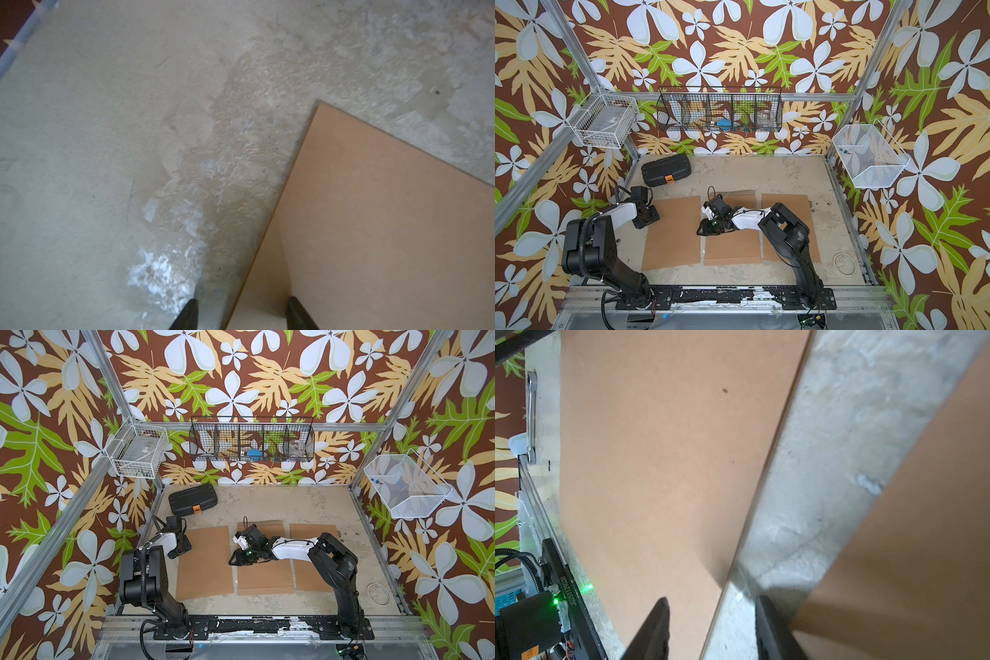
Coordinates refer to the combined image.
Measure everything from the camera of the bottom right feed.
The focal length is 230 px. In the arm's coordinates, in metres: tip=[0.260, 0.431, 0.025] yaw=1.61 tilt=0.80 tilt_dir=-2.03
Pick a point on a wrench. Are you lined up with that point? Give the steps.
Wrench: pixel (531, 414)
Spot straight below the gripper: (735, 593)
Gap right in the picture: about -0.363 m
Gap up in the picture: about 0.107 m
Picture right, in the arm's axes = (cos(yaw), sin(yaw)) = (cos(1.61), sin(1.61)) = (-0.039, 0.999)
Picture up, in the arm's axes = (-sin(yaw), cos(yaw)) = (-0.999, -0.039)
Move = gap right * picture right + gap up * picture up = -0.363 * (-0.039, 0.999) + 0.107 * (-0.999, -0.039) = (-0.093, -0.367) m
Goal = tip + move = (0.260, 0.431) + (-0.093, -0.367) = (0.167, 0.064) m
Length of the move = sqrt((-0.093)^2 + (-0.367)^2) = 0.379 m
Lined up (within 0.02 m)? 0.379 >= 0.02, so no
